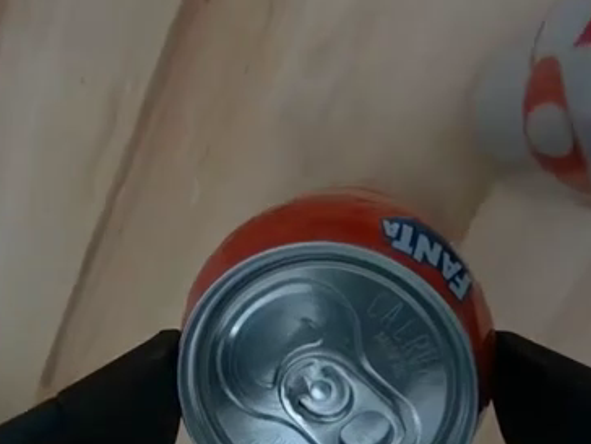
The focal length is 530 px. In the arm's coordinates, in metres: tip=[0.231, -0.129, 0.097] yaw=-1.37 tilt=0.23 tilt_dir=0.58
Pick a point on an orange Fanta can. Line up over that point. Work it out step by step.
Orange Fanta can: pixel (328, 378)
Spot straight below the gripper: (339, 358)
Gap right in the image ≈ -0.002 m
Gap up in the image ≈ 0.001 m
Image right, in the arm's axes = (cos(yaw), sin(yaw)) = (cos(-1.37), sin(-1.37)) = (0.199, -0.980)
Image up, in the arm's axes = (-sin(yaw), cos(yaw)) = (0.980, 0.199)
Move = gap right × image right + gap up × image up = -0.002 × (0.199, -0.980) + 0.001 × (0.980, 0.199) = (0.001, 0.002) m
New position = tip + move = (0.231, -0.129) + (0.001, 0.002) = (0.232, -0.127) m
Length of the move = √(0.001² + 0.002²) = 0.002 m
Lined up already (within 0.02 m)? 0.002 < 0.02, so yes
